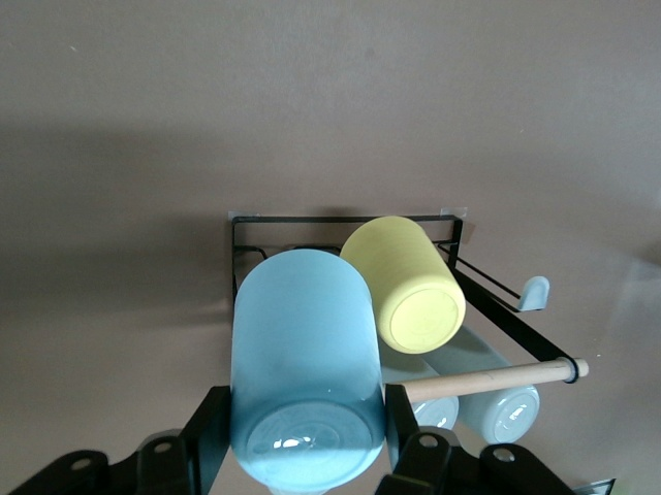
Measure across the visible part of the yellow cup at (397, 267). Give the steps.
Physical span ≈ 10.2 cm
Opposite edges: (373, 218), (437, 347)
Apparent span = √((437 − 373)² + (347 − 218)²) = 144 px
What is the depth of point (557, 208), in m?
0.460
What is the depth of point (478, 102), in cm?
38.4
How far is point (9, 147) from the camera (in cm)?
28.8
